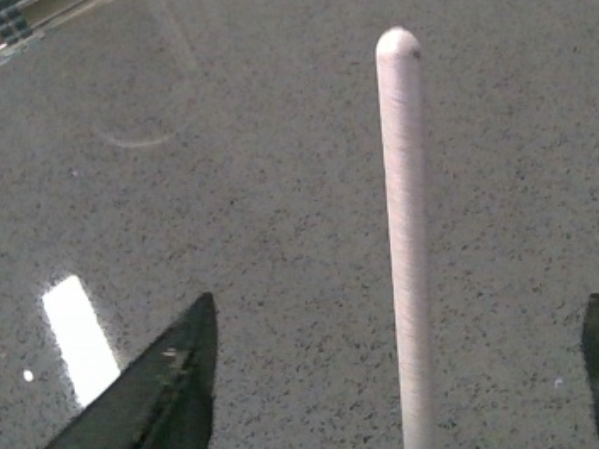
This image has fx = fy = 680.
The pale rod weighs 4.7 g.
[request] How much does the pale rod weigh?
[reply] 4.7 g
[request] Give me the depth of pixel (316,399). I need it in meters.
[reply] 0.318 m
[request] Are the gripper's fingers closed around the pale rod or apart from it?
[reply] The fingers are open and apart from the rod.
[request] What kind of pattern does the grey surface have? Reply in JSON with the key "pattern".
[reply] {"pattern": "speckled"}
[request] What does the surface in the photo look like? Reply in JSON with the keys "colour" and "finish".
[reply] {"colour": "grey", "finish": "shiny"}
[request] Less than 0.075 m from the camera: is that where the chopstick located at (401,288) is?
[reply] no
